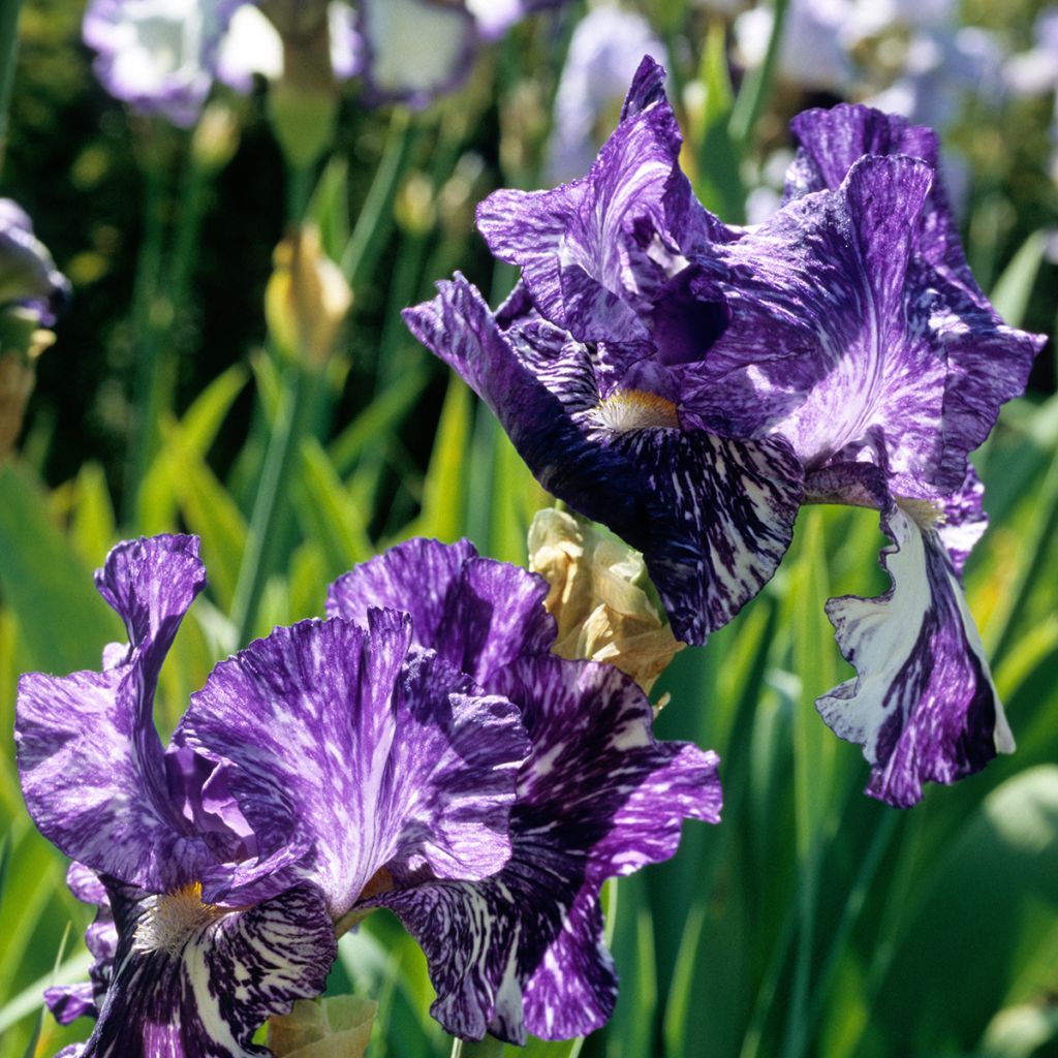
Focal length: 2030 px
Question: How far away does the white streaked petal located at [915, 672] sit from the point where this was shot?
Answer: roughly 40.7 cm

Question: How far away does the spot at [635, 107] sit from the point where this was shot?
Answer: roughly 39.5 cm

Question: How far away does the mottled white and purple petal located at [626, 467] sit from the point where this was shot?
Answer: roughly 38.1 cm

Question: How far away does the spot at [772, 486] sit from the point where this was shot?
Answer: roughly 39.4 cm

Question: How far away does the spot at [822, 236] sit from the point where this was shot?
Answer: roughly 38.9 cm

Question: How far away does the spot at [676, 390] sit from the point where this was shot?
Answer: roughly 39.6 cm

